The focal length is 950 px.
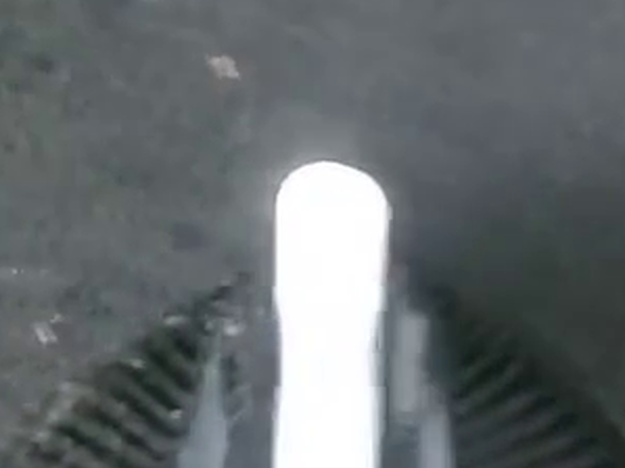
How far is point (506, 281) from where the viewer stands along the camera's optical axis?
0.120 metres

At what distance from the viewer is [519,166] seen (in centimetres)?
11.2

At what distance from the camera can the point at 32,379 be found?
12.8cm

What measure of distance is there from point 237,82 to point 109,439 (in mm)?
41

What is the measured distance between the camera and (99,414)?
0.104 m

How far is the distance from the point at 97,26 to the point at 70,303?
0.037 m

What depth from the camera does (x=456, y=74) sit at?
0.108 m

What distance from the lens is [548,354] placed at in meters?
0.124

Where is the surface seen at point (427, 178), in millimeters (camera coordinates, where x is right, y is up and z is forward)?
(14, 7, 114)

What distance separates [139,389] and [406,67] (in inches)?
1.85

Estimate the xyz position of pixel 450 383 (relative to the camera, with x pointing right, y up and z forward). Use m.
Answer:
(0.015, -0.017, 0.107)

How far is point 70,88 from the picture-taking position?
0.361ft

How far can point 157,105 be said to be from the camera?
11.1cm

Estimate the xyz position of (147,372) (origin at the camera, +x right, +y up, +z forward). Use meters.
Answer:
(-0.019, -0.016, 0.110)

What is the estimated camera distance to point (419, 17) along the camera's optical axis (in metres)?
0.105

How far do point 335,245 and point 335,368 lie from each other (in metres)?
0.017

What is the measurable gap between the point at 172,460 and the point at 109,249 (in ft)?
0.101

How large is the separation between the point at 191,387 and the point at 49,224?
0.091ft
